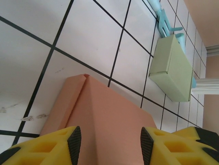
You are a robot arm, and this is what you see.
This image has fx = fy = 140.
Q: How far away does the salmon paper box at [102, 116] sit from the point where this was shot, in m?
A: It's about 0.137m away.
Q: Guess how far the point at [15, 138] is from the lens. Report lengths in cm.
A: Approximately 13.2cm.
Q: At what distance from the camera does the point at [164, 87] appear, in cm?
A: 32.6cm, roughly.
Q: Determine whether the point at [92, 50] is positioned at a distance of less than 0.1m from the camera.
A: nope
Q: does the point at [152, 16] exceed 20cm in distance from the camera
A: yep
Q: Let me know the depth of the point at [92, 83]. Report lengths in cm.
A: The camera is 14.5cm from the point at [92, 83].
